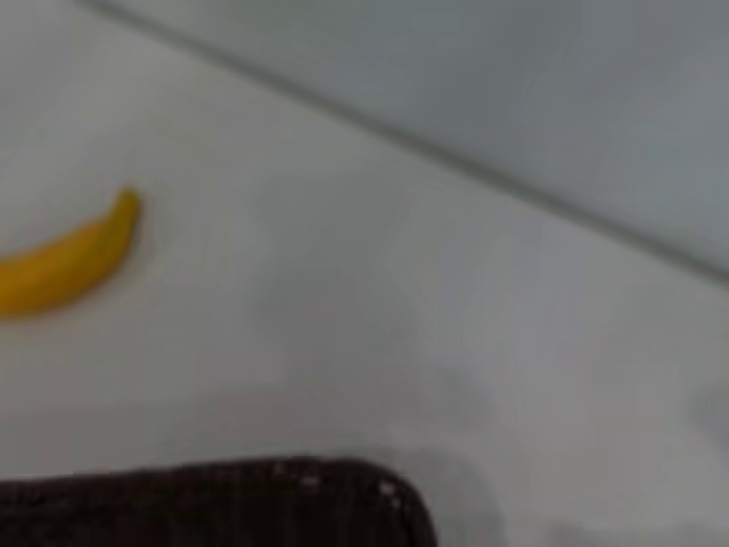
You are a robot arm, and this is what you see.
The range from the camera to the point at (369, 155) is 44.9 centimetres.
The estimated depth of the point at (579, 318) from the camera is 40.0 centimetres.
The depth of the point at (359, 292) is 42.0 centimetres.
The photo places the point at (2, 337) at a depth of 41.2 centimetres.
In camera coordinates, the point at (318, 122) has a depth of 45.9 centimetres.
